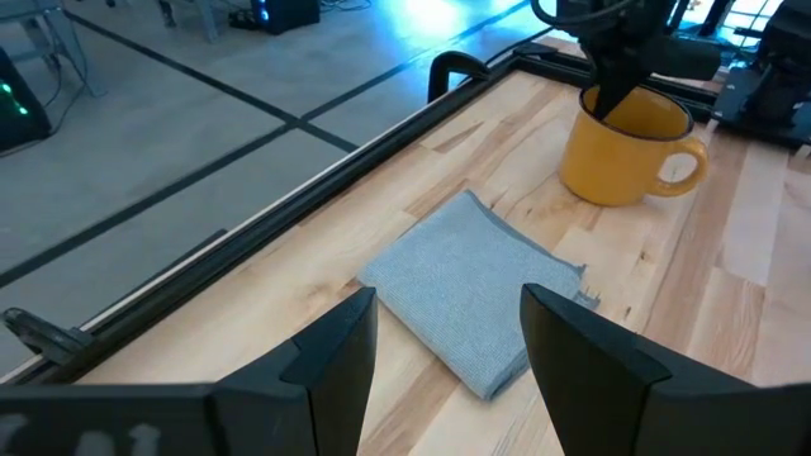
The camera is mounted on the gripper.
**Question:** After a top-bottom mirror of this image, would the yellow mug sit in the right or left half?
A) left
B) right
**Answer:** B)

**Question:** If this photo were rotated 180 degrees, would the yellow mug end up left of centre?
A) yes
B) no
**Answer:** A)

